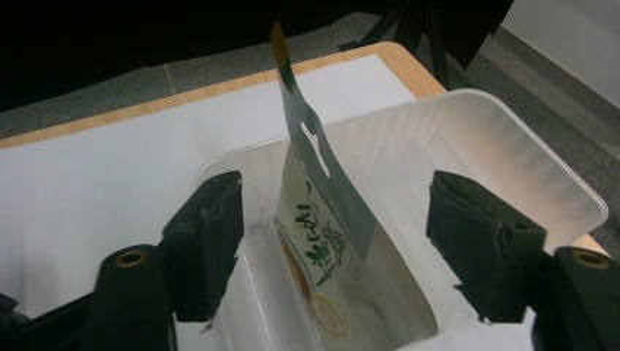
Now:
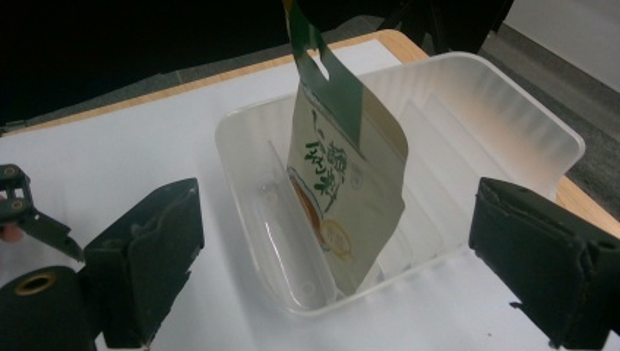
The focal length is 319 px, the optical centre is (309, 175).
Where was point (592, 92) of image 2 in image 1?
[585, 101]
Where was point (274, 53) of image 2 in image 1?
[266, 49]
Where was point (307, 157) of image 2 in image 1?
[299, 219]
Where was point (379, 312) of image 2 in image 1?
out of view
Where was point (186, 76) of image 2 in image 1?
[175, 74]
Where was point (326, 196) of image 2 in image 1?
[319, 269]
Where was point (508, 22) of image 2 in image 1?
[504, 25]
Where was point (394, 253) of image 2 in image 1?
hidden
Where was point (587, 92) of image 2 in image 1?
[580, 101]
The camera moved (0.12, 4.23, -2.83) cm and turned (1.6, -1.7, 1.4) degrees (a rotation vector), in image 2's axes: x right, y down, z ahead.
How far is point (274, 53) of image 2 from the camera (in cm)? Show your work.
Same point in image 1: (266, 49)
Lens distortion: small
Without the rotation = (266, 49) rotated by (-1.6, 1.7, -1.4) degrees = (273, 61)
Disparity in y = 61 - 53 = 8 px, too small to triangulate
Estimated depth: about 136.6 cm
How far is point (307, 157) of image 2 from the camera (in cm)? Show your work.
Same point in image 1: (299, 219)
Lens distortion: small
Without the rotation = (299, 219) rotated by (-1.6, 1.7, -1.4) degrees = (310, 228)
Disparity in y = 228 - 157 = 71 px
Pixels from centre = 228 - 175 = 53 px
Depth = (focal length * move down - pixels from centre * move ahead) / disparity = (319 * 4.23 - 53 * (-2.83)) / 71 = (1349.37 - (-149.99)) / 71 = 1499.36 / 71 = 21.1 cm
